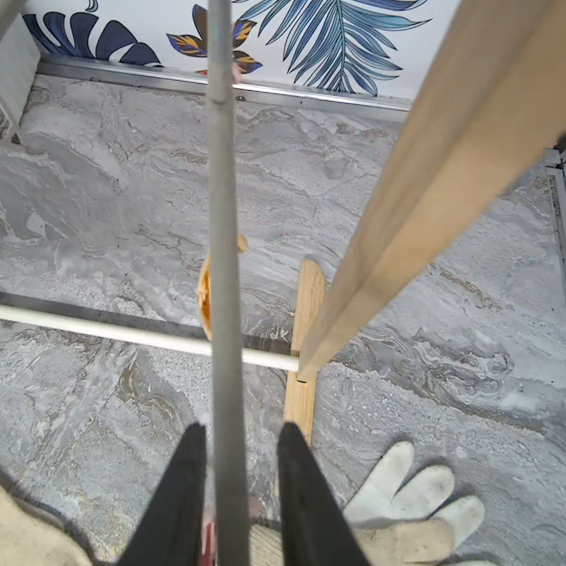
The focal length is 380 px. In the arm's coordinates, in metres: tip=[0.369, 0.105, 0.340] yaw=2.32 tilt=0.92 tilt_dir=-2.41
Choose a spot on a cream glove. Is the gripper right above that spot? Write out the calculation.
Cream glove: at (10, 545)
Going straight down, the gripper lands at: (248, 447)
Error right in the picture ≈ -0.209 m
Error up in the picture ≈ -0.087 m
Picture right, in the arm's axes = (cos(yaw), sin(yaw)) = (cos(2.32), sin(2.32)) = (-0.681, 0.732)
Picture up, in the arm's axes = (-sin(yaw), cos(yaw)) = (-0.732, -0.681)
Move = error right * picture right + error up * picture up = -0.209 * (-0.681, 0.732) + (-0.087) * (-0.732, -0.681) = (0.206, -0.094) m
Target = tip + move = (0.369, 0.105) + (0.206, -0.094) = (0.575, 0.011) m
Distance to move = sqrt(0.206^2 + (-0.094)^2) = 0.226 m
Lined up (within 0.02 m)? 0.226 >= 0.02, so no
